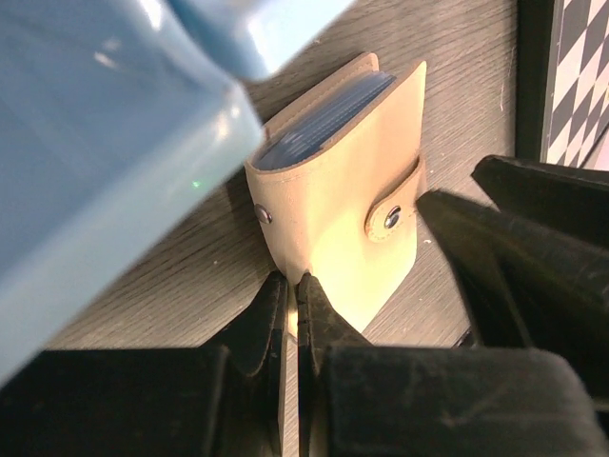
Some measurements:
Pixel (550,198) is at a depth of 156 millimetres.
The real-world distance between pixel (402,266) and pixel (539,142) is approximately 155 millimetres.
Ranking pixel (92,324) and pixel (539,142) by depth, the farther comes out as pixel (539,142).
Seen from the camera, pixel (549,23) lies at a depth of 208 millimetres.
